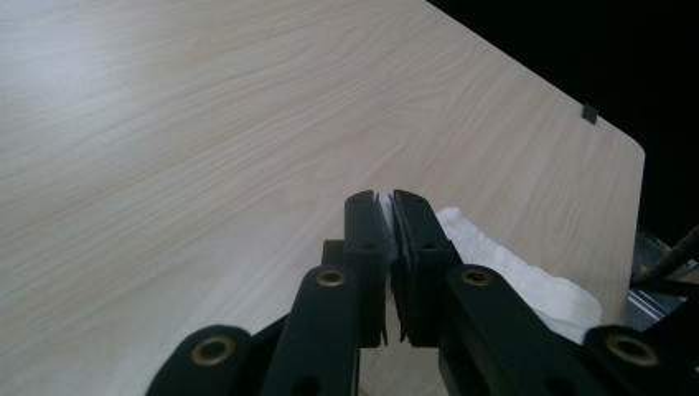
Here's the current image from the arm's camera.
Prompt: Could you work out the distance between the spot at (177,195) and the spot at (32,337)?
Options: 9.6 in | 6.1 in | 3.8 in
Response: 3.8 in

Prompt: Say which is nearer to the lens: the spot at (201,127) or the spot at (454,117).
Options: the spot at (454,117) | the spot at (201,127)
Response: the spot at (201,127)

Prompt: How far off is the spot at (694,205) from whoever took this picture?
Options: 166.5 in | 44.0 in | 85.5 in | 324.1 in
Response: 44.0 in

